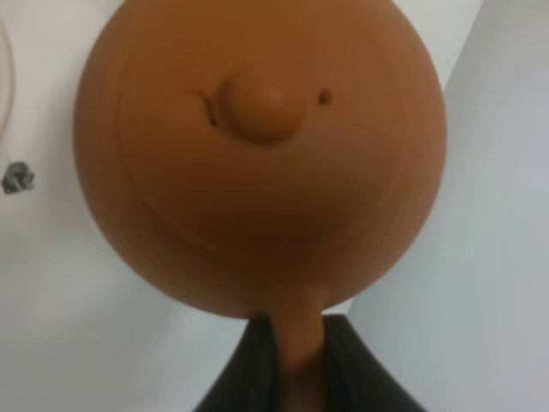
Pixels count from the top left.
quick check: point (39, 304) or point (463, 325) closer to cam?
Options: point (39, 304) | point (463, 325)
Answer:
point (39, 304)
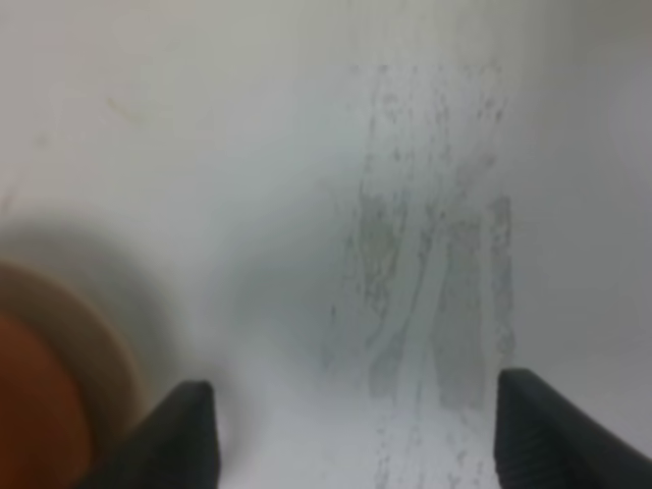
quick check: the blurred teapot near (25, 408) or point (607, 129) closer to cam?
Options: point (607, 129) | the blurred teapot near (25, 408)
Answer:
the blurred teapot near (25, 408)
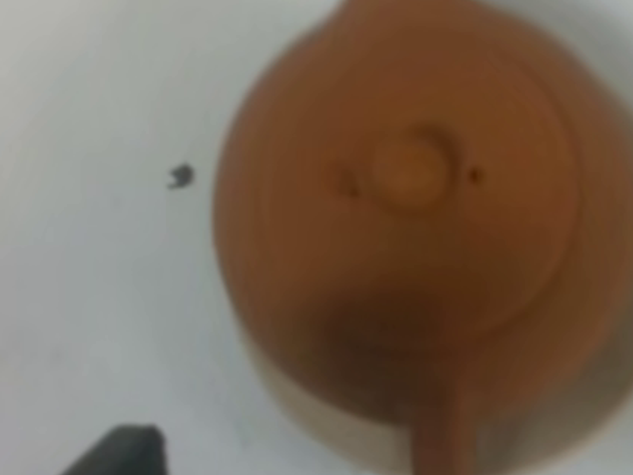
quick check: point (152, 96) or the brown teapot near (417, 183) closer to cam?
Options: the brown teapot near (417, 183) | point (152, 96)
Answer:
the brown teapot near (417, 183)
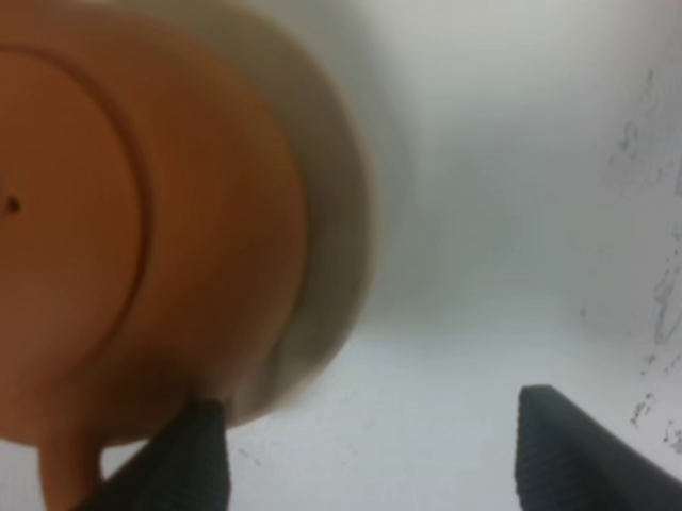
quick check: the teapot near (128, 244) or point (537, 298) closer to cam?
Options: the teapot near (128, 244) | point (537, 298)
Answer:
the teapot near (128, 244)
